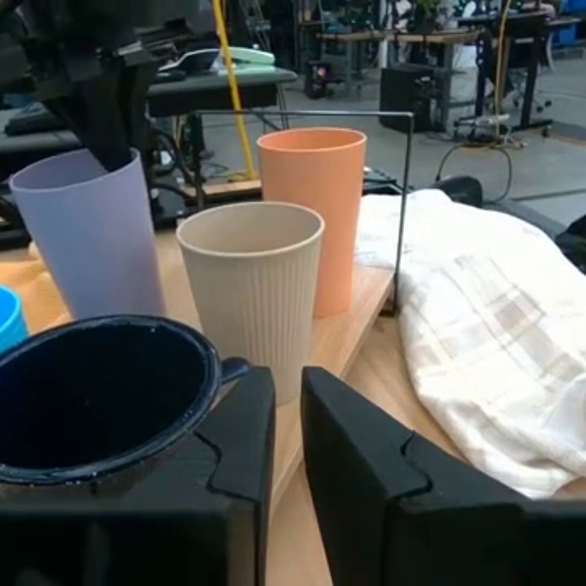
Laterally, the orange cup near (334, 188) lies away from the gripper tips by 4.9 centimetres right.
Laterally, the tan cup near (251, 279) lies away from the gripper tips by 0.7 centimetres left.
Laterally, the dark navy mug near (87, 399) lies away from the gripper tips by 8.8 centimetres left.
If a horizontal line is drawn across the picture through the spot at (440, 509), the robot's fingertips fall above it.
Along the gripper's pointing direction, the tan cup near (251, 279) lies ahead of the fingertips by 15.6 centimetres.
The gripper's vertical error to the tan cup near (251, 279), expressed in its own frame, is 3.1 centimetres down.
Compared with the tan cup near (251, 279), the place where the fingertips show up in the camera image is lower.
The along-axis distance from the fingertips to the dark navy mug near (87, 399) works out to 12.7 centimetres.
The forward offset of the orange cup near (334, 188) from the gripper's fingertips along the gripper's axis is 25.7 centimetres.
